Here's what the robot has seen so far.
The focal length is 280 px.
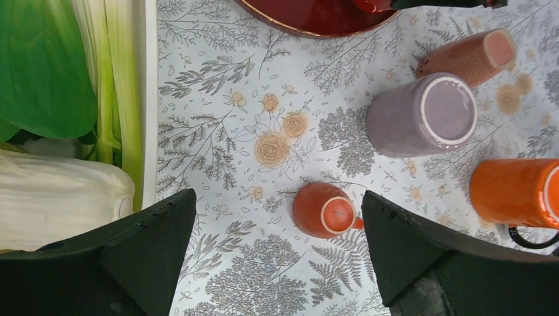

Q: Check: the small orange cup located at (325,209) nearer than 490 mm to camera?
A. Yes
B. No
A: A.
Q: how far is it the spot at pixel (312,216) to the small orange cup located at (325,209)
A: 17 mm
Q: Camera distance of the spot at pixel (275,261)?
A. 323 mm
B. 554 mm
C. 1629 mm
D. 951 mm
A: A.
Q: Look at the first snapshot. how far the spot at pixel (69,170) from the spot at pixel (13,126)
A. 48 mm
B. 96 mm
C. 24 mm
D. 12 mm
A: A.
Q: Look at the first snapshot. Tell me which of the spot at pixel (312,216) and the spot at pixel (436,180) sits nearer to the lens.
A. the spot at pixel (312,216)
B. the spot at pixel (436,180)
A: A.
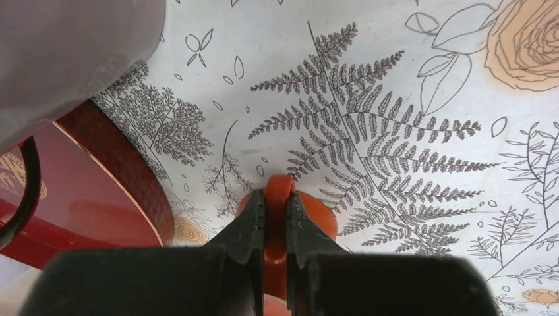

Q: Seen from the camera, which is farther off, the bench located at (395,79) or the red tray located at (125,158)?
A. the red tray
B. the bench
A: A.
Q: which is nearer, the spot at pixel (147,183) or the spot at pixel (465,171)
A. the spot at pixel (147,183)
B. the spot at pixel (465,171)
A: B.
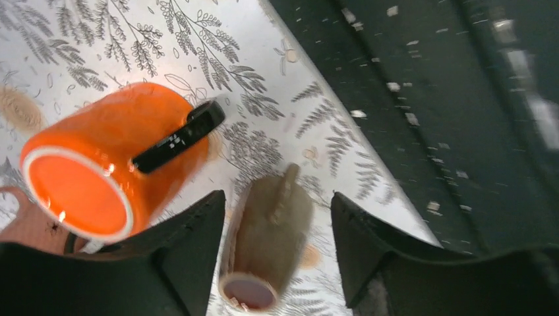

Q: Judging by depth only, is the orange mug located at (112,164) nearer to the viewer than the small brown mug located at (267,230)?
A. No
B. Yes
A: B.
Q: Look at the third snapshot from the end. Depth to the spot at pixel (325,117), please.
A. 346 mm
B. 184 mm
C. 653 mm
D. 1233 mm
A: A.
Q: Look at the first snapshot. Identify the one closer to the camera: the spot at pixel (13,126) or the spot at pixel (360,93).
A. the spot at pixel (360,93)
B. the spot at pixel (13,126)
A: B.
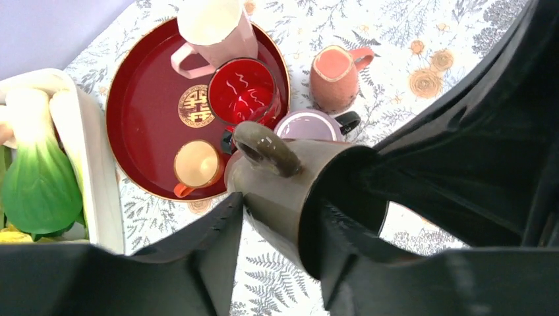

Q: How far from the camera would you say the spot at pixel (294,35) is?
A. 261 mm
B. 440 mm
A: B.
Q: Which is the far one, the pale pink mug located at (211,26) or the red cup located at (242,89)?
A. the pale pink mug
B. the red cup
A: B.
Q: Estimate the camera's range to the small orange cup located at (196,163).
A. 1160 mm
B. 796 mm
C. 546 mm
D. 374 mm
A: D.
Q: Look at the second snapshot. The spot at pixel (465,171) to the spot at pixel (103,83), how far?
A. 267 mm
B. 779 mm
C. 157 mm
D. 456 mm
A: C.
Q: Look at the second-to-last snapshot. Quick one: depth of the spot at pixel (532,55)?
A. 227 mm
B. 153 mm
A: B.
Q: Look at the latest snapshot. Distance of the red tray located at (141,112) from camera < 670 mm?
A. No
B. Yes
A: B.
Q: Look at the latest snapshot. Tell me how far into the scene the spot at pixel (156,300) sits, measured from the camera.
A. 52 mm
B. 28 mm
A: A.
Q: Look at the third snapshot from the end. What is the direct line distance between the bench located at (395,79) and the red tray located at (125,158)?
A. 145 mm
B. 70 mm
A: A.
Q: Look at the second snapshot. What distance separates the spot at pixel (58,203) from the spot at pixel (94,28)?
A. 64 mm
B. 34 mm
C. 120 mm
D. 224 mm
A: D.
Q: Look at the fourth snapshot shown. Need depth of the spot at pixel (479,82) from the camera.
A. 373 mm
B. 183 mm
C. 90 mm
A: C.
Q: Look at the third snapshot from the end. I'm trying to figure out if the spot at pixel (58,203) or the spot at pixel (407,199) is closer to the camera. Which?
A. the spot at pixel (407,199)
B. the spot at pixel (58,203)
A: A.
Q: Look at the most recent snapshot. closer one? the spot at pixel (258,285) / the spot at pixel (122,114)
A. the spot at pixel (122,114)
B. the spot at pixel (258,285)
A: B.
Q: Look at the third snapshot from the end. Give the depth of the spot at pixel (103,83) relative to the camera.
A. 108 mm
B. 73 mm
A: A.
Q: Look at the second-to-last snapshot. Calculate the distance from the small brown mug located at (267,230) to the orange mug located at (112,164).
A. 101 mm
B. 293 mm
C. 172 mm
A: A.
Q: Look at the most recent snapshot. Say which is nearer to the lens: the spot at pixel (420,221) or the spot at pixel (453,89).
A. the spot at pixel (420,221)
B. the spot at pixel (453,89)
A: B.
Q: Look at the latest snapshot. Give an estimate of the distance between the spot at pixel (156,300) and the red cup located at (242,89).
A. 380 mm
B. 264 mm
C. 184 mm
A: A.
